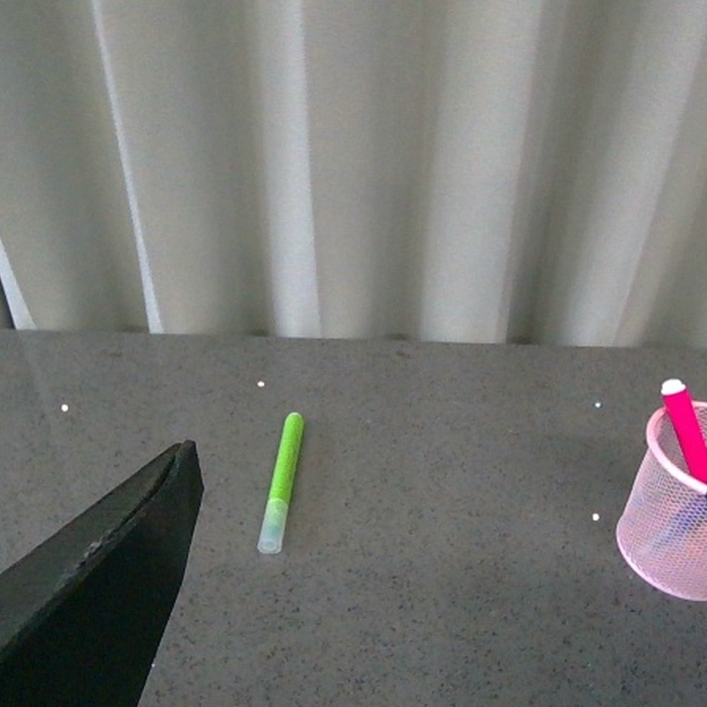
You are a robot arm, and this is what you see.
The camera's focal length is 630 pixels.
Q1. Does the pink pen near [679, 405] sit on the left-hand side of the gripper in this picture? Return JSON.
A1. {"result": false}

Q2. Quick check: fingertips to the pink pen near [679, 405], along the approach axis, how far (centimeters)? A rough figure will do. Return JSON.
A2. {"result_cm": 21}

